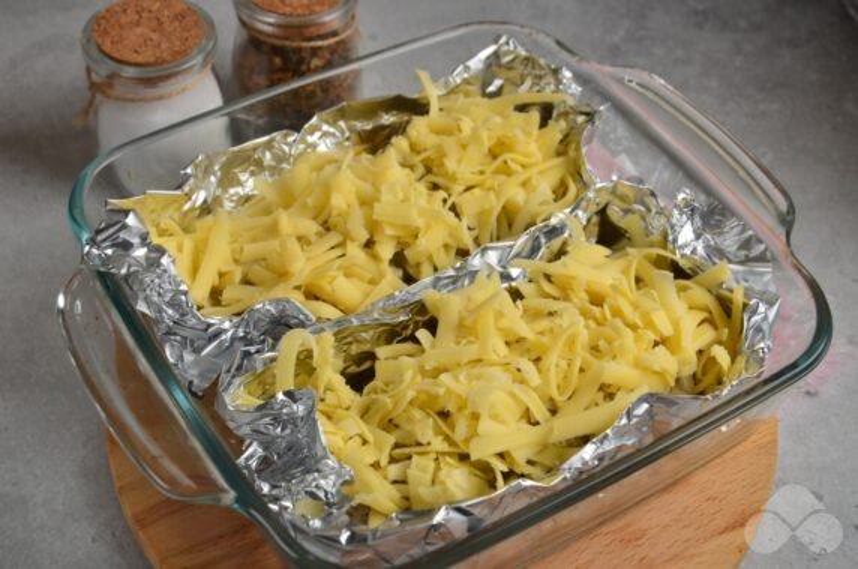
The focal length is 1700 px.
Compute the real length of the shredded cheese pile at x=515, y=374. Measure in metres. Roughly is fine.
0.19
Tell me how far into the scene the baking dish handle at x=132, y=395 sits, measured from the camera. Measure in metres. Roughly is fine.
0.67
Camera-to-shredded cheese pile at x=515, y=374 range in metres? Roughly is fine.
0.65
